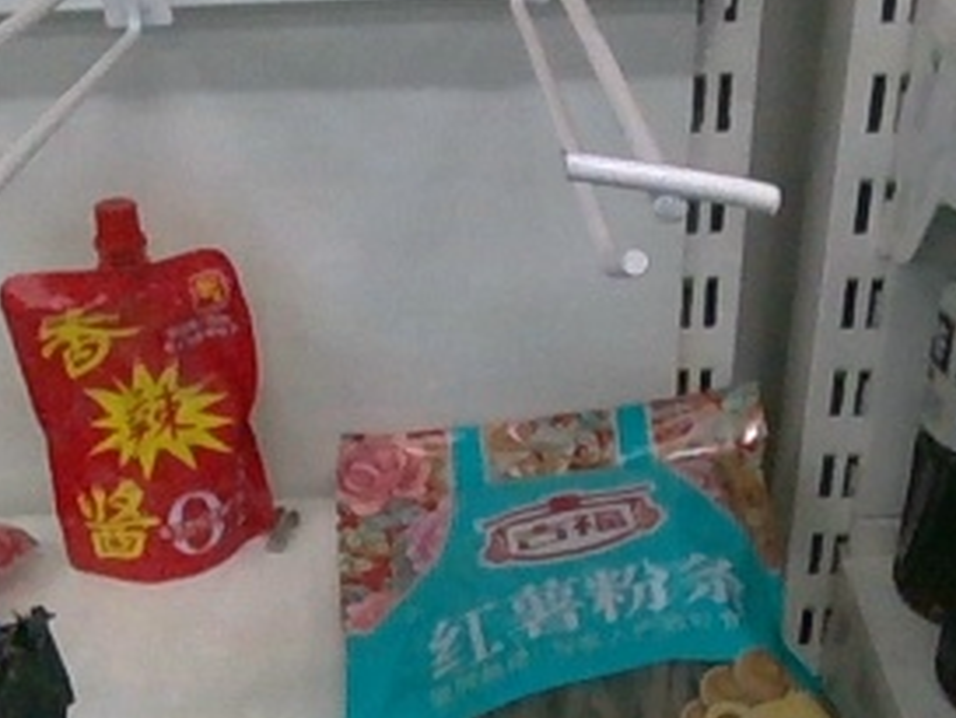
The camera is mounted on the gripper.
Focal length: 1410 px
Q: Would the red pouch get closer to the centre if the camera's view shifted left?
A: yes
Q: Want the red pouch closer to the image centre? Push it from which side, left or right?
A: left
